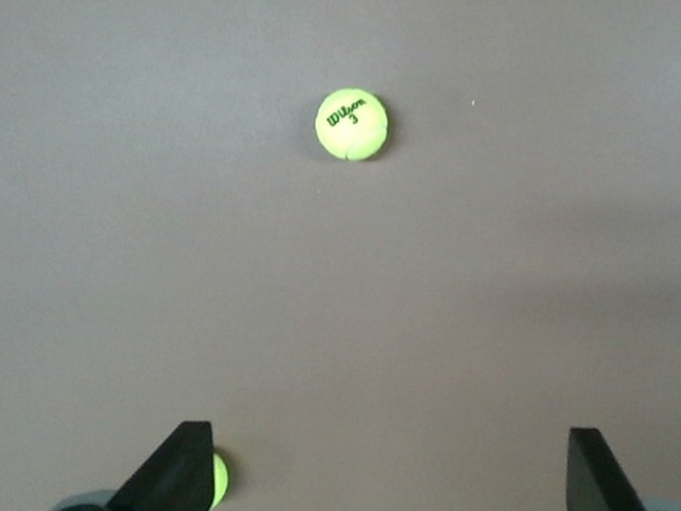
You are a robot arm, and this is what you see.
Input: Give me the width of the ball at (350, 125), please. Give it in cm. No need to be exact.
Output: Roughly 7 cm
